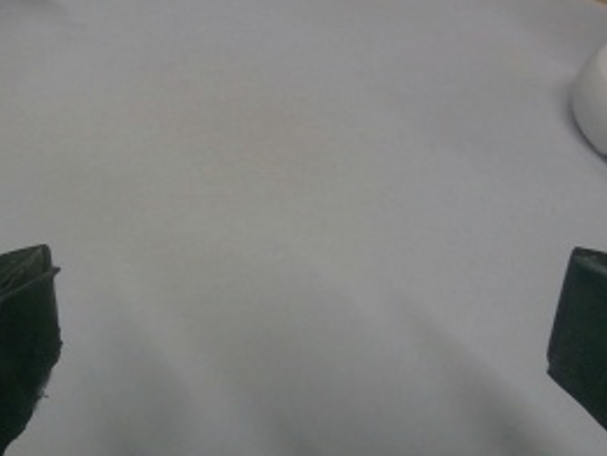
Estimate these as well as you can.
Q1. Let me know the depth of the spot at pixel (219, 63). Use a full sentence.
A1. The range from the camera to the spot at pixel (219, 63) is 11.0 inches.

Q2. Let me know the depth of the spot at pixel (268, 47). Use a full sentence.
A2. The range from the camera to the spot at pixel (268, 47) is 11.7 inches.

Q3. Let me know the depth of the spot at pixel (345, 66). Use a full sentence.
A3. The range from the camera to the spot at pixel (345, 66) is 11.4 inches.

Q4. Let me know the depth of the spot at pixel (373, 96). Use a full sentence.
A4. The range from the camera to the spot at pixel (373, 96) is 10.7 inches.

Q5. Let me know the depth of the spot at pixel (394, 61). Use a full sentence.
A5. The range from the camera to the spot at pixel (394, 61) is 11.8 inches.

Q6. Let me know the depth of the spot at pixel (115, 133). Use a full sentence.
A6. The range from the camera to the spot at pixel (115, 133) is 8.9 inches.

